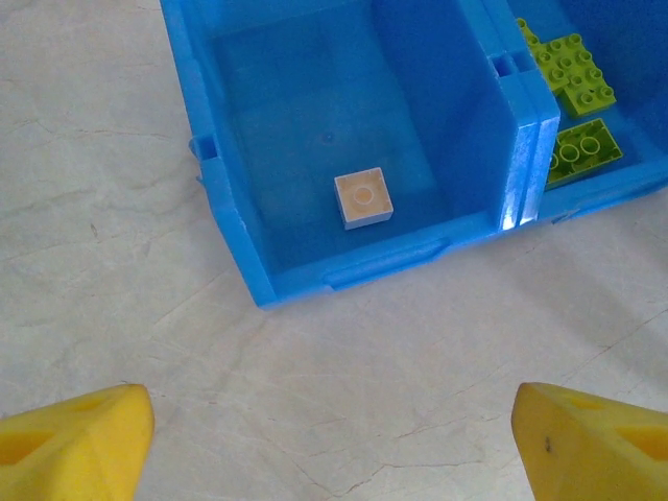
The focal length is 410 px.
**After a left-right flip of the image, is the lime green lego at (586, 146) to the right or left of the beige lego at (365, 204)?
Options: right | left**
left

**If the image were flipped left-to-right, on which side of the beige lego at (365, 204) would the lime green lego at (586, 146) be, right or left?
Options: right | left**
left

